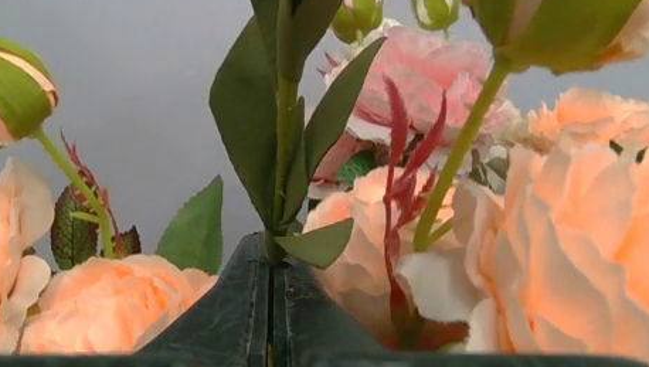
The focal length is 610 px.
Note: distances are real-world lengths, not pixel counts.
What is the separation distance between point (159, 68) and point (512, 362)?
451 millimetres

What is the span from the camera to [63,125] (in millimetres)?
457

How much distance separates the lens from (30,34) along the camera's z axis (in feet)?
1.445

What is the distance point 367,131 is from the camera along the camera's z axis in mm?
238

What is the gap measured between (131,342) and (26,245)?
0.043 meters

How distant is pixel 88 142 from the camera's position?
462mm

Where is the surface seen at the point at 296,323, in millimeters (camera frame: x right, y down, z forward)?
(-4, 21, 90)

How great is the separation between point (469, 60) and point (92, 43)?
12.30 inches

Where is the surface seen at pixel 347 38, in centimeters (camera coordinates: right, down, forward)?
(1.1, -7.0, 30.0)

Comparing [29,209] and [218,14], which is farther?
[218,14]

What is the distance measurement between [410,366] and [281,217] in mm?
91

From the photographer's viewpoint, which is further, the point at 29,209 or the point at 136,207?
the point at 136,207

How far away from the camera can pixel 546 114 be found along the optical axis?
29.8 cm

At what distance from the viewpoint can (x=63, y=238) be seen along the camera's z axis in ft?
0.632

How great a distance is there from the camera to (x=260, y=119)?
12.2cm

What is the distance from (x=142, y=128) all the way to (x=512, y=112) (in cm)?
28.1

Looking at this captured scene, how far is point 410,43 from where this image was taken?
244mm

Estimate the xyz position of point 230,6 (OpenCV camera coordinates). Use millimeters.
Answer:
(-70, -130, 448)

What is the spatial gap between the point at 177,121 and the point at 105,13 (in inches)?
3.72

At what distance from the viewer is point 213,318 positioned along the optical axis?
9.4 cm
